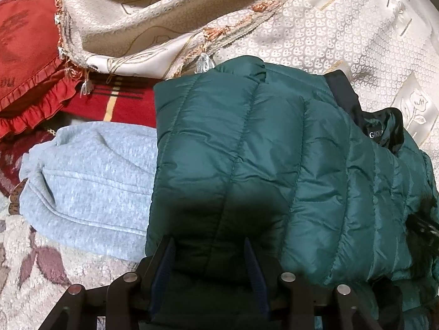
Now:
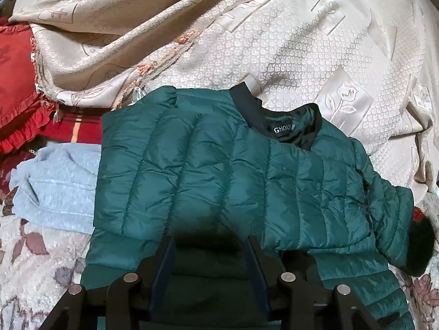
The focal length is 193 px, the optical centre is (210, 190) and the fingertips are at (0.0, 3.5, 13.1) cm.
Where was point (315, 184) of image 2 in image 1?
[402, 198]
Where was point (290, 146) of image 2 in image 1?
[387, 153]
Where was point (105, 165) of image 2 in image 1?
[170, 159]
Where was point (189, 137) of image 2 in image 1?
[301, 129]
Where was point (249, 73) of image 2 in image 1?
[342, 61]
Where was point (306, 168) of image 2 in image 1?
[399, 180]
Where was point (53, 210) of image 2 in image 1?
[76, 219]
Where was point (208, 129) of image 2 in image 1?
[323, 120]
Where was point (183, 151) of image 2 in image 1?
[297, 149]
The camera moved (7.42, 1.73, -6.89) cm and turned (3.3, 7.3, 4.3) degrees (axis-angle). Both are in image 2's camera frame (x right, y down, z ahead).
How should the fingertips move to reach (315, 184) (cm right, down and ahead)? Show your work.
Same point in image 1: (402, 198)
Lens distortion: too large to triangulate
Depth: about 24.0 cm
Right of the camera: about 14.6 cm
Down from the camera: about -1.0 cm
From the fingertips = (right, down, depth) - fingertips = (14.6, -1.0, 24.0) - (0.0, 3.5, 13.1) = (14.6, -4.5, 10.9) cm
Between the fingers? no
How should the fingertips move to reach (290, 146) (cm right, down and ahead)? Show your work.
Same point in image 1: (387, 153)
Lens distortion: too large to triangulate
Depth: about 24.9 cm
Right of the camera: about 11.2 cm
Down from the camera: about -6.1 cm
From the fingertips = (right, down, depth) - fingertips = (11.2, -6.1, 24.9) - (0.0, 3.5, 13.1) = (11.2, -9.6, 11.8) cm
Between the fingers? no
